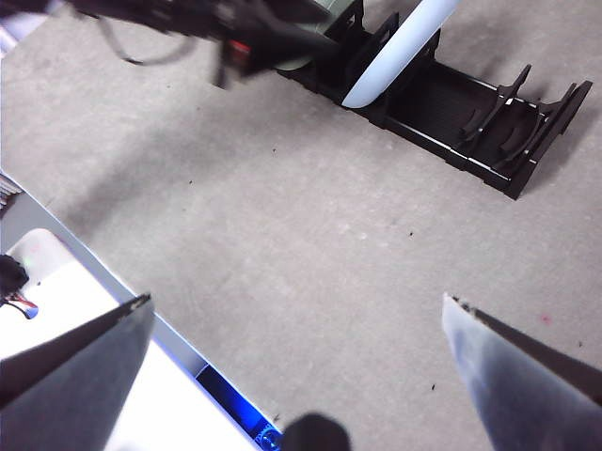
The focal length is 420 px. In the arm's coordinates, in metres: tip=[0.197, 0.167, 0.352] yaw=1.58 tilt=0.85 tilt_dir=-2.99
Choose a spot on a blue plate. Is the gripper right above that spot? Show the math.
Blue plate: at (401, 42)
Spot straight below the gripper: (357, 397)
Offset right in the image ~ 0.060 m
Offset up in the image ~ 0.277 m
Image right, in the arm's axes = (cos(yaw), sin(yaw)) = (cos(1.58), sin(1.58)) = (-0.009, 1.000)
Image up, in the arm's axes = (-sin(yaw), cos(yaw)) = (-1.000, -0.009)
Move = offset right * image right + offset up * image up = 0.060 * (-0.009, 1.000) + 0.277 * (-1.000, -0.009) = (-0.278, 0.058) m
New position = tip + move = (0.197, 0.167) + (-0.278, 0.058) = (-0.081, 0.225) m
Length of the move = sqrt((-0.278)**2 + 0.058**2) = 0.284 m
Lined up (within 0.02 m)? 0.284 >= 0.02, so no
